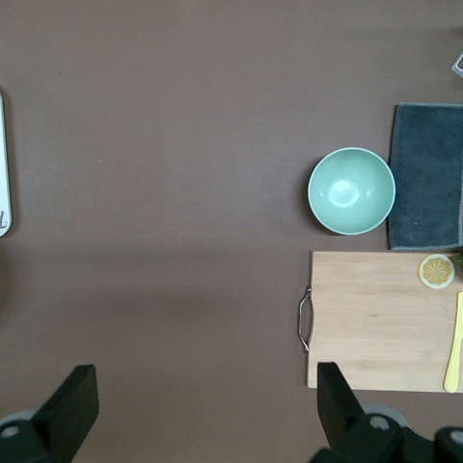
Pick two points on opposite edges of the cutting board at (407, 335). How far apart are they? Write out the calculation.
True size ≈ 23.5 cm
Edges: (406, 389), (410, 253)
Apparent size = √((410 - 406)² + (389 - 253)²) = 136 px
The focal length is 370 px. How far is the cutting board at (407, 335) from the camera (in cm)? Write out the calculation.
Depth = focal length · true size / apparent size = 370 · 23.5 / 136 = 63.9 cm
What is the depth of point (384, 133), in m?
0.61
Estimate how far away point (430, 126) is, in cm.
60.4
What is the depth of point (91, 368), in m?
0.14
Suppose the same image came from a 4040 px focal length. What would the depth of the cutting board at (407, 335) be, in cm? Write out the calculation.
Depth = focal length · true size / apparent size = 4040 · 23.5 / 136 = 698.1 cm
